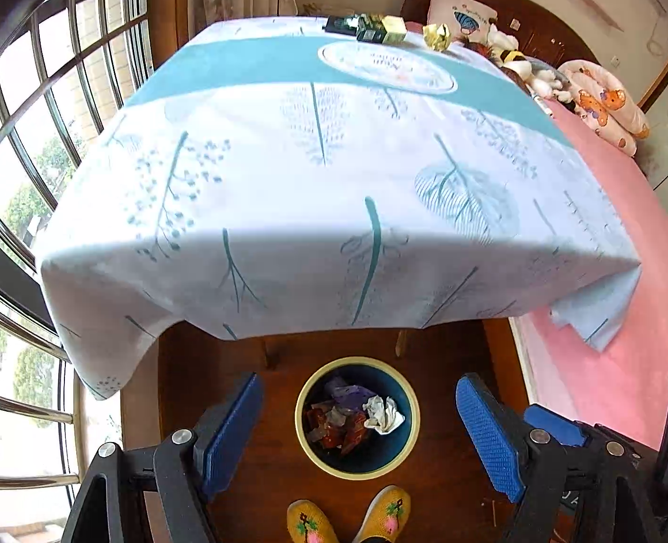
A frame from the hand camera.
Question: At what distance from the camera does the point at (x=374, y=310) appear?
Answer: ~27.6 centimetres

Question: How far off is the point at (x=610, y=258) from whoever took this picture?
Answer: ~23.1 centimetres

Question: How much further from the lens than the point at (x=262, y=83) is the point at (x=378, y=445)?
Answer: ~31.5 centimetres

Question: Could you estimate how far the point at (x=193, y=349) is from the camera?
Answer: ~78.0 centimetres

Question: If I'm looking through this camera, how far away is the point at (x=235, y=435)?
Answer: ~7.9 centimetres

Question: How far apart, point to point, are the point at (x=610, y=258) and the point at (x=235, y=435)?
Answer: ~39.6 centimetres

